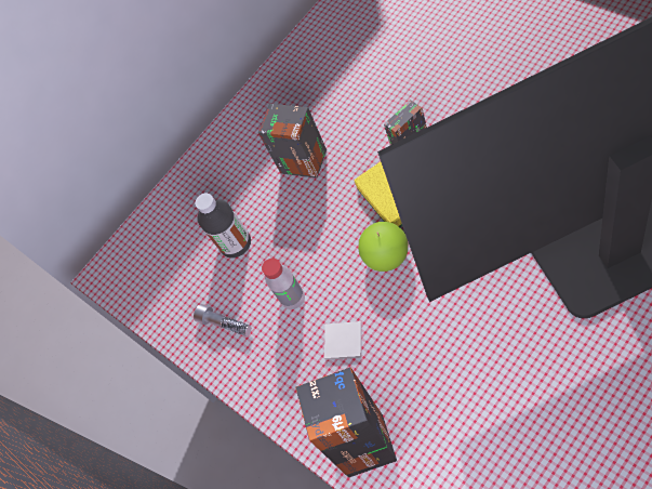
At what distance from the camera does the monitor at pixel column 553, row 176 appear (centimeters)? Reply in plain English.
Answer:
Its depth is about 95.1 cm.
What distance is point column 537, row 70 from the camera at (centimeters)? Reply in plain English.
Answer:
That's 138.8 cm.
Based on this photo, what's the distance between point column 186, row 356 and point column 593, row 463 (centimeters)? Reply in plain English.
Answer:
That's roughly 64.8 cm.
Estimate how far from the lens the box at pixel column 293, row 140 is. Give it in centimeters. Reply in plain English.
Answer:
130.3 cm or so.
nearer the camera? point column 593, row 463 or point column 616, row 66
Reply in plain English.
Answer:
Point column 616, row 66.
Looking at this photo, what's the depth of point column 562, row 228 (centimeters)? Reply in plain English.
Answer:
That's 107.3 cm.
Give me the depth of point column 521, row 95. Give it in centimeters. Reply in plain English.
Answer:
I'd estimate 79.7 cm.
